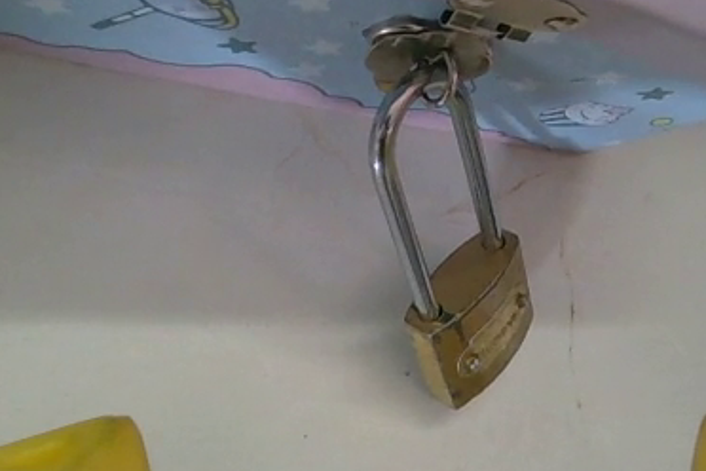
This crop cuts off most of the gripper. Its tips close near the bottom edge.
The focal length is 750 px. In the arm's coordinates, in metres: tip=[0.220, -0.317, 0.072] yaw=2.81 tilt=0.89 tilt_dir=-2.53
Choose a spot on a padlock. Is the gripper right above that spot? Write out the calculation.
Padlock: pixel (471, 310)
Where the gripper would land: (241, 421)
Gap right in the picture ≈ 0.037 m
Gap up in the picture ≈ 0.020 m
Picture right, in the arm's axes = (cos(yaw), sin(yaw)) = (cos(2.81), sin(2.81)) = (-0.946, 0.326)
Picture up, in the arm's axes = (-sin(yaw), cos(yaw)) = (-0.326, -0.946)
Move = gap right · picture right + gap up · picture up = 0.037 · (-0.946, 0.326) + 0.020 · (-0.326, -0.946) = (-0.042, -0.007) m
New position = tip + move = (0.220, -0.317) + (-0.042, -0.007) = (0.178, -0.324) m
Length of the move = √((-0.042)² + (-0.007)²) = 0.043 m
Lined up (within 0.02 m)? 0.043 ≥ 0.02, so no
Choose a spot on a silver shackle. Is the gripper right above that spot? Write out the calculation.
Silver shackle: pixel (437, 71)
Where the gripper would land: (241, 421)
Gap right in the picture ≈ 0.011 m
Gap up in the picture ≈ 0.056 m
Picture right, in the arm's axes = (cos(yaw), sin(yaw)) = (cos(2.81), sin(2.81)) = (-0.946, 0.326)
Picture up, in the arm's axes = (-sin(yaw), cos(yaw)) = (-0.326, -0.946)
Move = gap right · picture right + gap up · picture up = 0.011 · (-0.946, 0.326) + 0.056 · (-0.326, -0.946) = (-0.029, -0.049) m
New position = tip + move = (0.220, -0.317) + (-0.029, -0.049) = (0.191, -0.366) m
Length of the move = √((-0.029)² + (-0.049)²) = 0.057 m
Lined up (within 0.02 m)? 0.057 ≥ 0.02, so no
